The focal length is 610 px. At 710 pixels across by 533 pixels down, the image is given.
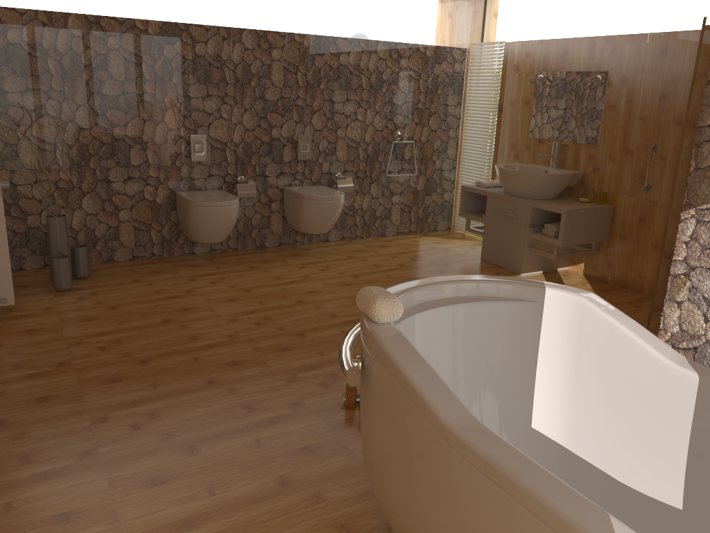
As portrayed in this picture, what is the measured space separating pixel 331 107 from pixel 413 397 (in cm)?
400

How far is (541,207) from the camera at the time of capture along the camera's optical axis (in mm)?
4453

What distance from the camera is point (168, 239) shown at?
186 inches

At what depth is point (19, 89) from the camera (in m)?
3.98

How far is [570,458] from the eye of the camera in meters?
2.03

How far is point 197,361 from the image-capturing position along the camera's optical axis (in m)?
3.00

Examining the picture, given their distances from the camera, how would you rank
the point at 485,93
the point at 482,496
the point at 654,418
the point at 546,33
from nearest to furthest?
the point at 482,496, the point at 654,418, the point at 546,33, the point at 485,93

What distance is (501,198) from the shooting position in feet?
15.7

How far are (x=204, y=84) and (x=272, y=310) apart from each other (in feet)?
6.27

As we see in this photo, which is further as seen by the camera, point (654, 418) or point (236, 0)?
point (236, 0)

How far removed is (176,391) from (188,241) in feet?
7.50

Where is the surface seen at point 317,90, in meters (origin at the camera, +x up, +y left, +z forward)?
(1.43, 0.31, 5.01)

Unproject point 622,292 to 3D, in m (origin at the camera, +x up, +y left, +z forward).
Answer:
(-0.16, -1.60, 3.68)

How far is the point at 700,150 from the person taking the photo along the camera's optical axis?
2.65m

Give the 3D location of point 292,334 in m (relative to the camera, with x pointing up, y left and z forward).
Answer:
(-0.38, 0.34, 3.38)

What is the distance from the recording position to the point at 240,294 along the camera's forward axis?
13.1 ft

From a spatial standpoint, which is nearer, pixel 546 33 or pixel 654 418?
pixel 654 418

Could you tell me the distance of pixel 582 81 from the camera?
461 centimetres

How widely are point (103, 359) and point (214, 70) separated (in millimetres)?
2482

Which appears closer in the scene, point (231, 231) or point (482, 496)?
point (482, 496)

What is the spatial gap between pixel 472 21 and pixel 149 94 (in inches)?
117

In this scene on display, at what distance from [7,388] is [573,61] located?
429 centimetres

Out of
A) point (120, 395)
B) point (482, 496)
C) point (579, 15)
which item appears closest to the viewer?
point (482, 496)
